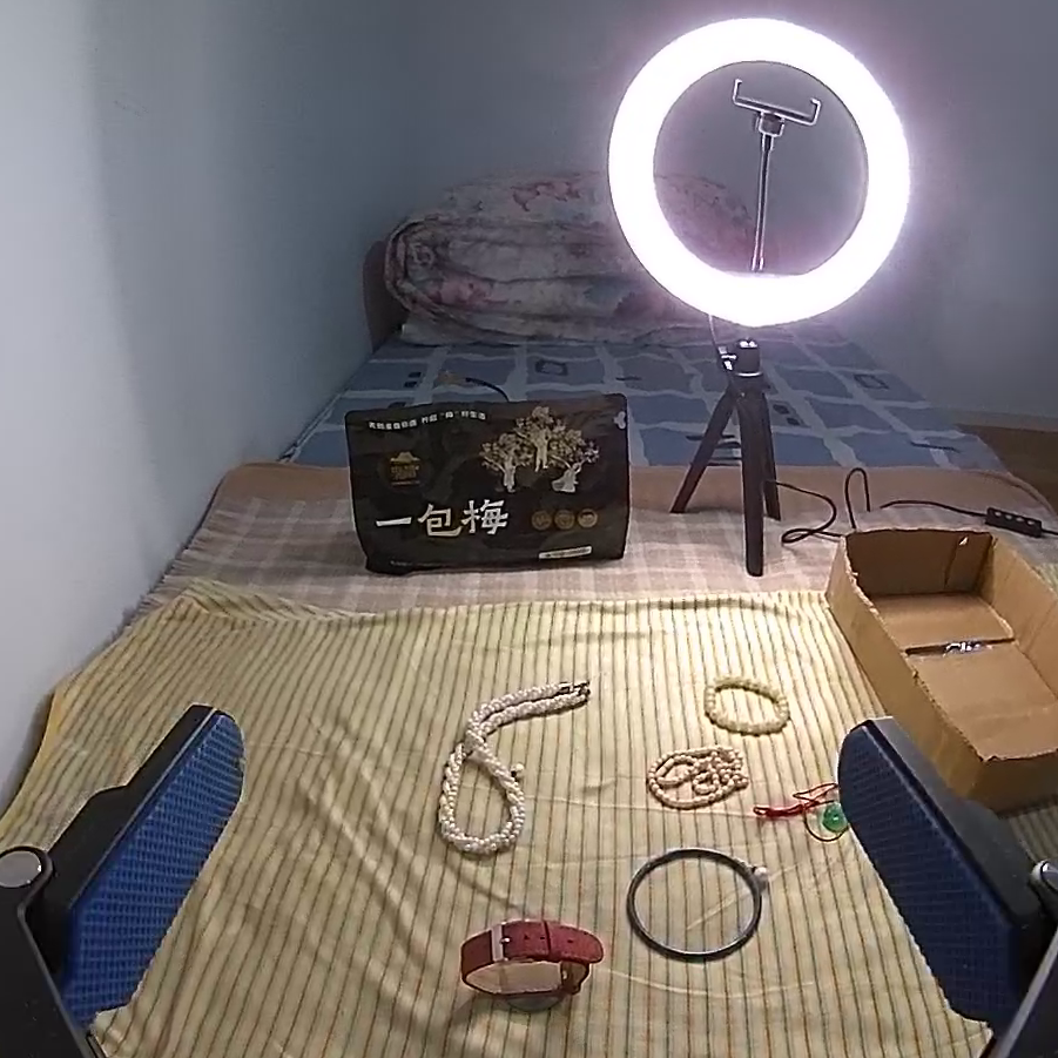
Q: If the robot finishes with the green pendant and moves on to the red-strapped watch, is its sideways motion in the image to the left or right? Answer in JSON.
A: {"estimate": "left"}
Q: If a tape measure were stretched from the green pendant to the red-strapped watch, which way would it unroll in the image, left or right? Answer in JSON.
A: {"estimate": "left"}
